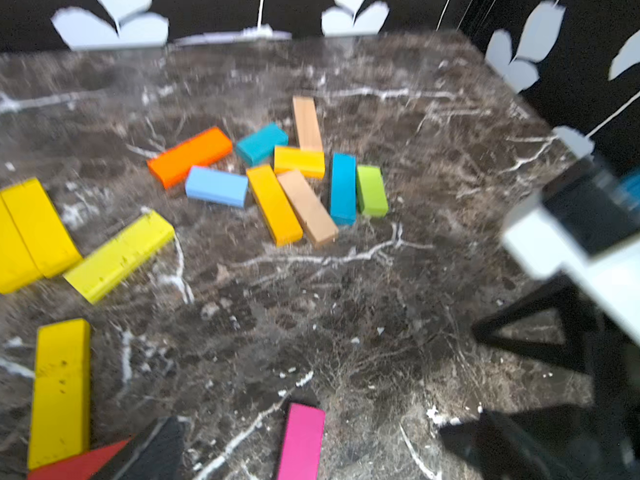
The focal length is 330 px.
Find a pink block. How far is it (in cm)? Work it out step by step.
Location: (299, 455)
Edge pixels: (281, 453), (319, 458)
Apparent size = √((319 − 281)² + (458 − 453)²) = 38 px
True size ≈ 2.9 cm
Distance from the camera = focal length × true size / apparent size = 330 × 2.9 / 38 = 25.2 cm
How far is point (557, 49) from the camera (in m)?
0.59
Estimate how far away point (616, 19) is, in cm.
51.2
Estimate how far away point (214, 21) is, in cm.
50.4
